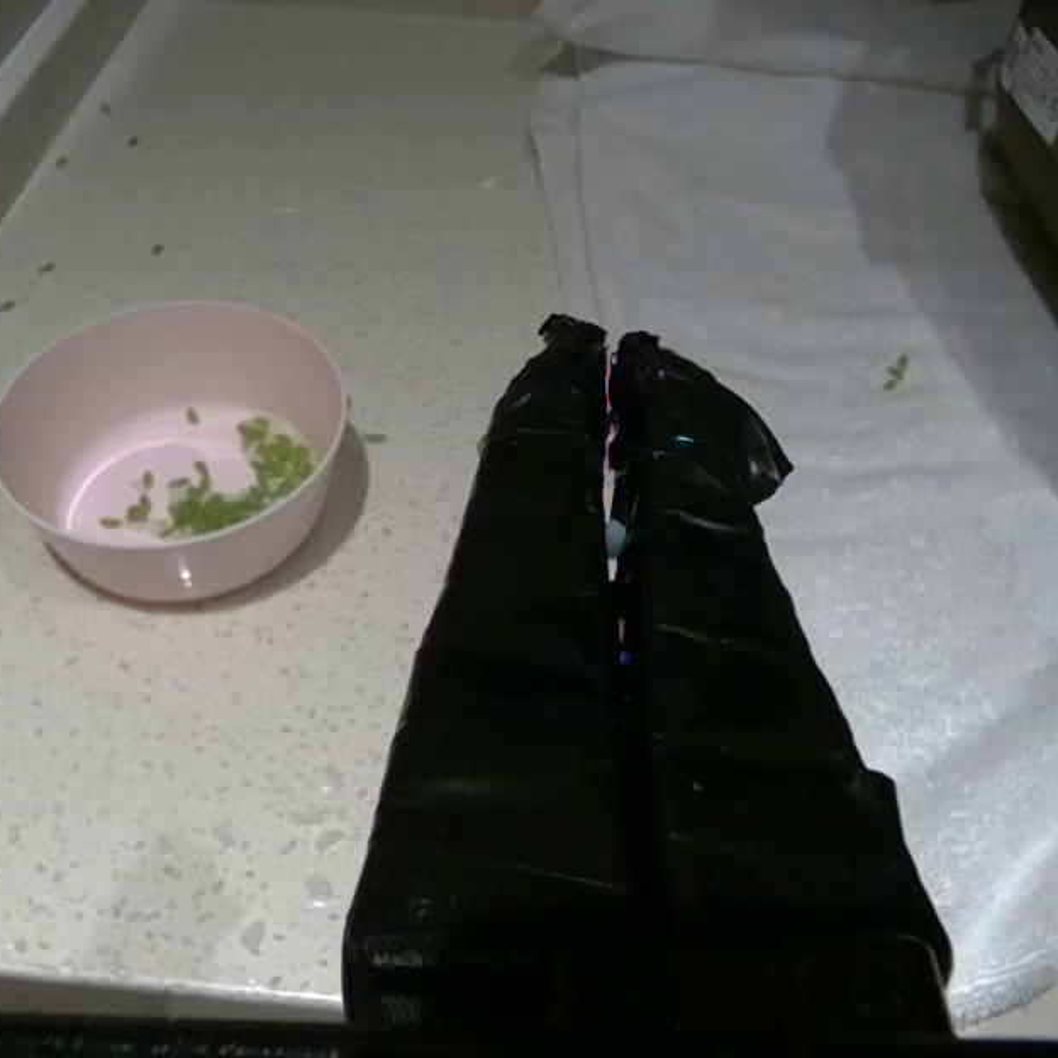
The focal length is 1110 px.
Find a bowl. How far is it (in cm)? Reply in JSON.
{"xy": [124, 411], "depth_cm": 42.0}
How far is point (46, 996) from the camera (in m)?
0.296
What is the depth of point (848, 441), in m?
0.436
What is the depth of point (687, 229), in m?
0.531
